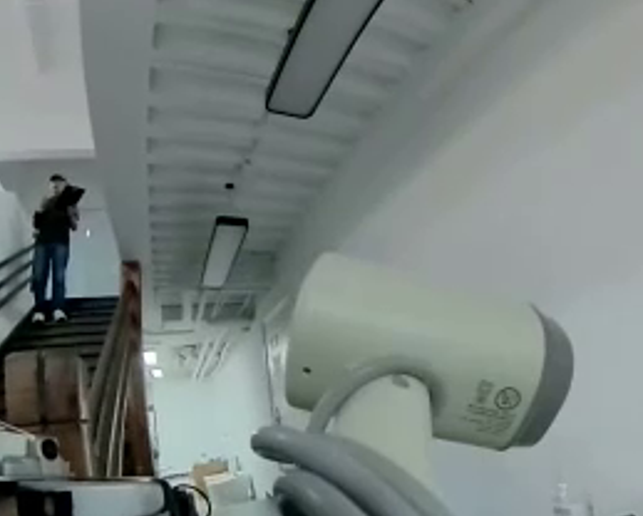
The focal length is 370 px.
From where the picture was taken, the hair dryer at x=418, y=355 is about 0.13 metres away.
In camera coordinates, the spot at pixel x=636, y=226 has a depth of 0.78 metres.
The distance between the lens and the spot at pixel x=376, y=147 is 2.25 metres.
